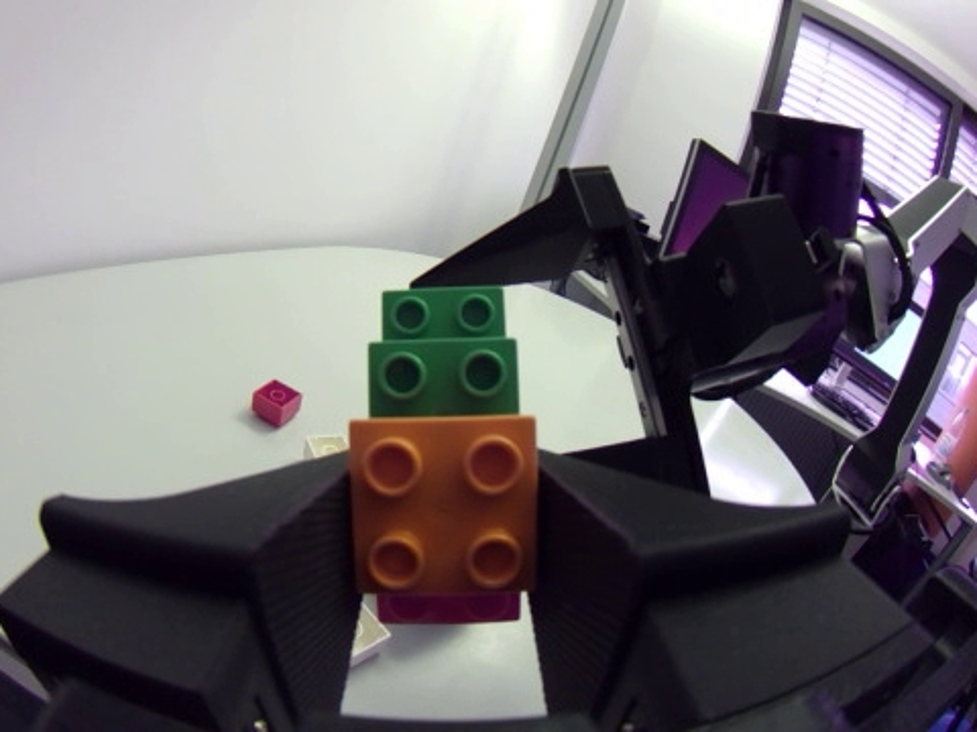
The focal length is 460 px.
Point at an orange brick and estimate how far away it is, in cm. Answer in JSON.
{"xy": [444, 468], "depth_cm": 8.2}
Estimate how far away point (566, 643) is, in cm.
6.0
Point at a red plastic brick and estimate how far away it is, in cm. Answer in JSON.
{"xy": [275, 399], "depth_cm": 37.2}
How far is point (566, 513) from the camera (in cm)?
6.7
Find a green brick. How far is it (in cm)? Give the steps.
Position in the image: (444, 377)
Opposite edges: (368, 379), (517, 375)
Size in the image = √((517 - 368)² + (379 - 375)²) = 149 px
Real size ≈ 3.1 cm
Distance = focal length · real size / size in the image = 460 · 3.1 / 149 = 9.6 cm
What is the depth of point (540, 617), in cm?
7.6
